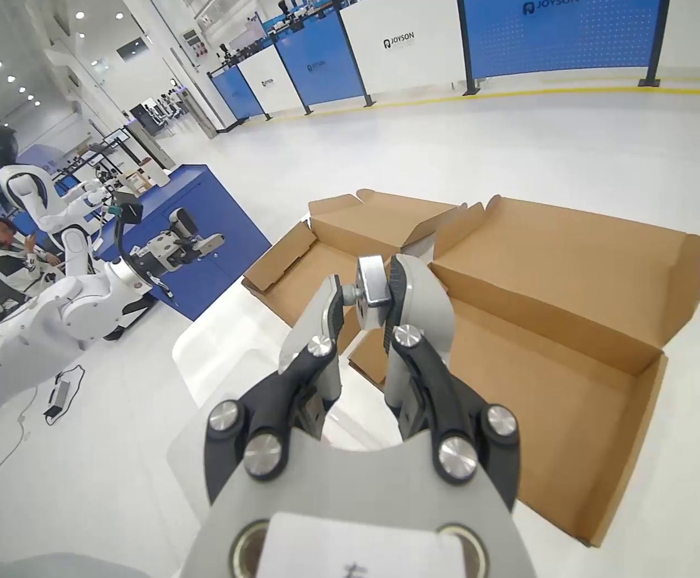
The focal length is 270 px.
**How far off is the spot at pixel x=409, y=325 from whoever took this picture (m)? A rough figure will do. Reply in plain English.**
From the viewpoint of this photo, the spot at pixel x=409, y=325 is 0.09 m away.

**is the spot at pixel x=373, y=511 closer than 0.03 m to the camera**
no

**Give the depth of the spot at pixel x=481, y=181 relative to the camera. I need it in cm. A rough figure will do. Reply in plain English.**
The estimated depth of the spot at pixel x=481, y=181 from the camera is 172 cm.

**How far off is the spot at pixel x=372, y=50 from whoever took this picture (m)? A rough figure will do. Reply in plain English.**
Looking through the camera, the spot at pixel x=372, y=50 is about 2.97 m away.

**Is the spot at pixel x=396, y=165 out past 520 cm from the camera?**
no

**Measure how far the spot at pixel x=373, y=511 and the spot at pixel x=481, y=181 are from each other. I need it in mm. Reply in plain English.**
The estimated distance from the spot at pixel x=481, y=181 to the spot at pixel x=373, y=511 is 2044 mm.

